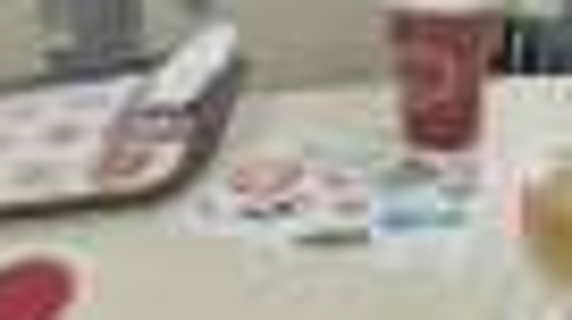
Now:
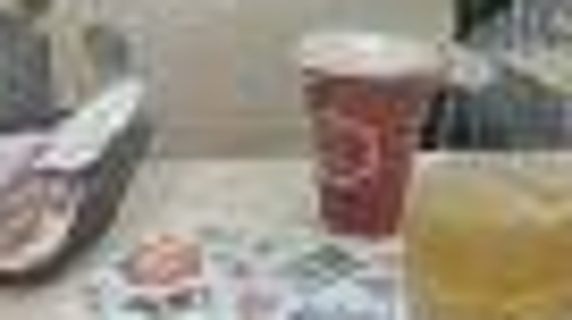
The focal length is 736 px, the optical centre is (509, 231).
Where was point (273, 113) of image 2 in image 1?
[353, 45]
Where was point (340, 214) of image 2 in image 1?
[421, 132]
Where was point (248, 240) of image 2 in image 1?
[341, 156]
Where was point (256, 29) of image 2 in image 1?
out of view
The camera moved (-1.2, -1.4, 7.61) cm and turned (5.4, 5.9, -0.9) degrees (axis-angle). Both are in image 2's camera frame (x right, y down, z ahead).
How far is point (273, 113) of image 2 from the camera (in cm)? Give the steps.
Same point in image 1: (353, 45)
Lens distortion: too large to triangulate
Depth by eye ≈ 83.2 cm
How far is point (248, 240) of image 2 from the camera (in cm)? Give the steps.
Same point in image 1: (341, 156)
Lens distortion: too large to triangulate
Depth by eye ≈ 47.8 cm
